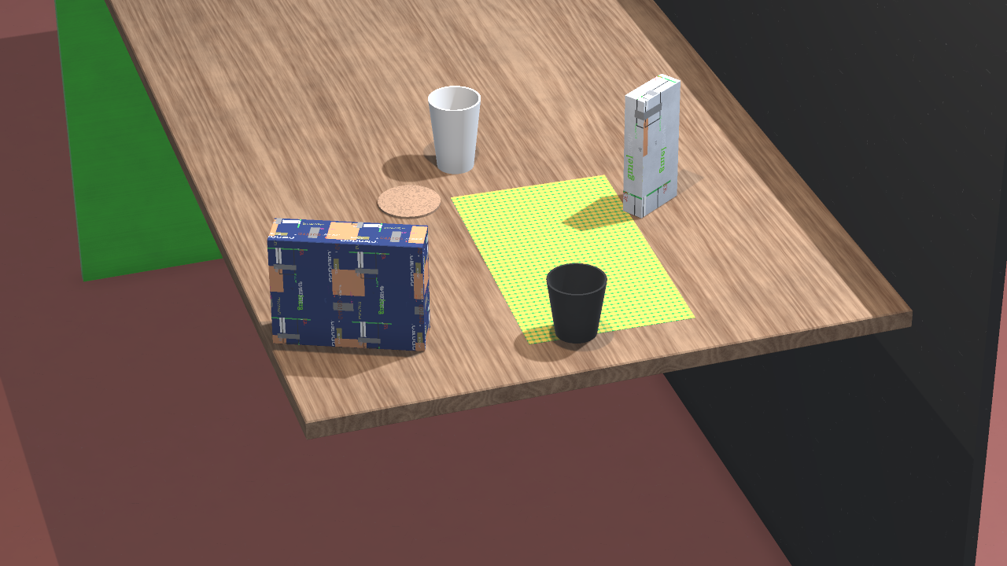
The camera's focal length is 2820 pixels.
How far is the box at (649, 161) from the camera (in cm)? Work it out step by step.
Actual size ≈ 20.3 cm
Endpoints: (648, 213), (653, 79)
Apparent size = sqrt((653 - 648)^2 + (213 - 79)^2) = 134 px
Depth = focal length * actual size / apparent size = 2820 * 20.3 / 134 = 427.2 cm
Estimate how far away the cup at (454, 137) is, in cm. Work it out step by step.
Actual size ≈ 13.2 cm
Endpoints: (454, 86), (454, 173)
Apparent size = 173 - 86 = 87 px
Depth = focal length * actual size / apparent size = 2820 * 13.2 / 87 = 427.9 cm
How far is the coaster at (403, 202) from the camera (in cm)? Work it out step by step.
Actual size ≈ 9.2 cm
Endpoints: (378, 202), (440, 202)
Apparent size = 440 - 378 = 62 px
Depth = focal length * actual size / apparent size = 2820 * 9.2 / 62 = 418.5 cm
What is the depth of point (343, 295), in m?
3.81
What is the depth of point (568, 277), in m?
3.87
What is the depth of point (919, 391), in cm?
424.1
